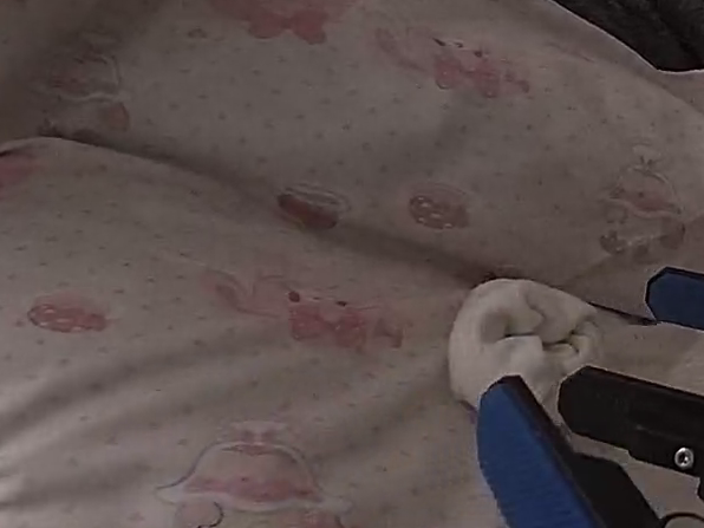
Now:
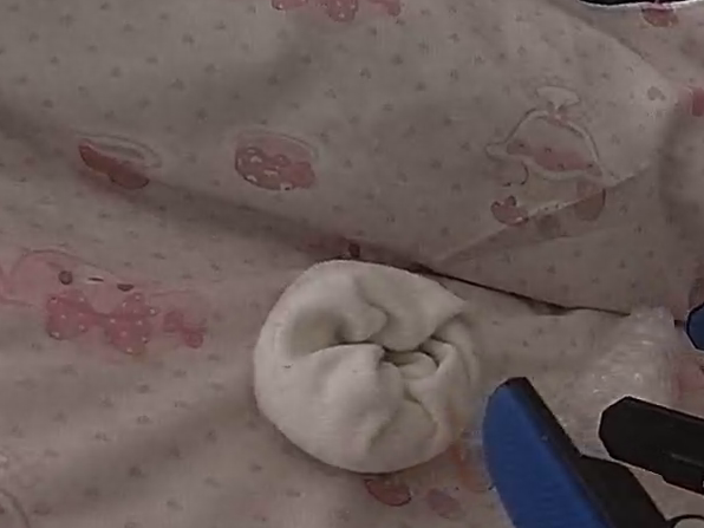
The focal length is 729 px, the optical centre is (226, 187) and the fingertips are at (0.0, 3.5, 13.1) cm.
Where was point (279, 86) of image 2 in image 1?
[442, 148]
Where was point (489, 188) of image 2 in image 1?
[597, 225]
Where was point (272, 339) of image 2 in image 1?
[466, 332]
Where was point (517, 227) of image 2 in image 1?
[618, 255]
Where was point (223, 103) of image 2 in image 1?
[400, 161]
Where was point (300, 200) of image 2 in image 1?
[457, 236]
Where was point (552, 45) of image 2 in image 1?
[642, 111]
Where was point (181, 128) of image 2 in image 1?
[367, 180]
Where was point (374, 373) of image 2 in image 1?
[542, 353]
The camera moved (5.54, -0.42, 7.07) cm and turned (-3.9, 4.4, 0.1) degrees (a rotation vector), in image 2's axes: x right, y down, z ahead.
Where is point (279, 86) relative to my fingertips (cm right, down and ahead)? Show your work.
In image 1: (442, 148)
Lens distortion: too large to triangulate
Depth by eye ≈ 25.8 cm
Right of the camera = (x − centre x) × depth / focal length = (279 − 226) × 25.8 / 729 = 1.9 cm
Down from the camera = (y − centre y) × depth / focal length = (86 − 187) × 25.8 / 729 = -3.6 cm
From the fingertips = (right, down, depth) − fingertips = (1.9, -3.6, 25.8) − (0.0, 3.5, 13.1) = (1.9, -7.1, 12.7) cm
Between the fingers? no
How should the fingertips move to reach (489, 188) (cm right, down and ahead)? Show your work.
In image 1: (597, 225)
Lens distortion: too large to triangulate
Depth by eye ≈ 26.2 cm
Right of the camera ≈ 9.9 cm
Down from the camera ≈ 0.0 cm
From the fingertips = (right, down, depth) − fingertips = (9.9, 0.0, 26.2) − (0.0, 3.5, 13.1) = (9.9, -3.5, 13.1) cm
Between the fingers? no
